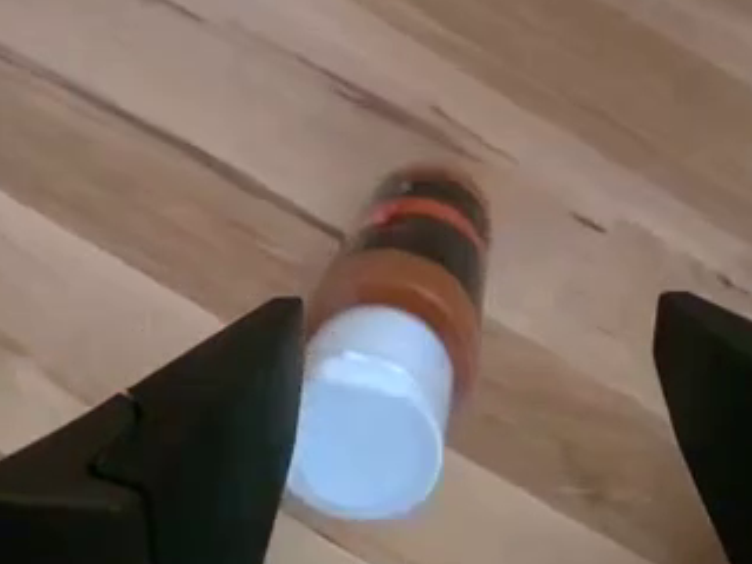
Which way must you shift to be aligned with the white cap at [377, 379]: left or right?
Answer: left
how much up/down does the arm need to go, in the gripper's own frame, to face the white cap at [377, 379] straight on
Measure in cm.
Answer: down: 1.4
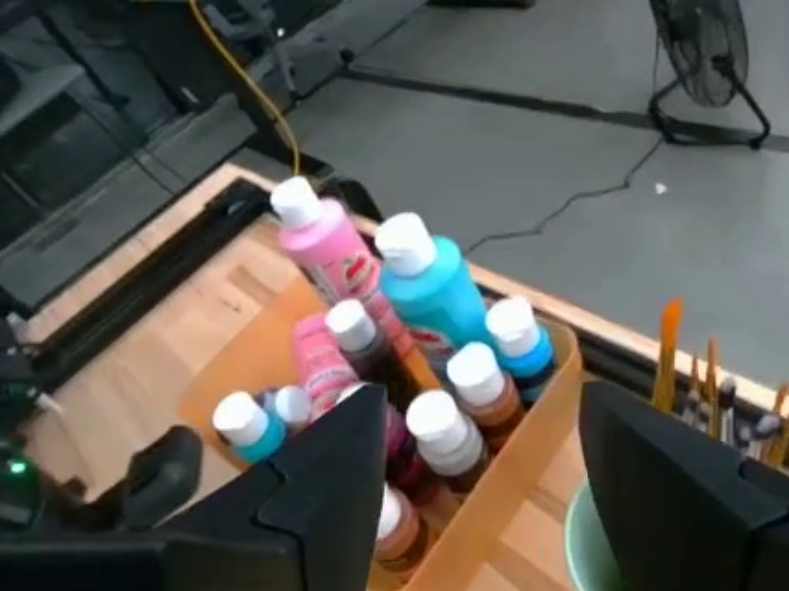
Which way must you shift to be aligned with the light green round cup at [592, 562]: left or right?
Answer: right
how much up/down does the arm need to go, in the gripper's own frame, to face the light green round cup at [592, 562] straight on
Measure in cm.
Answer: down: 13.4
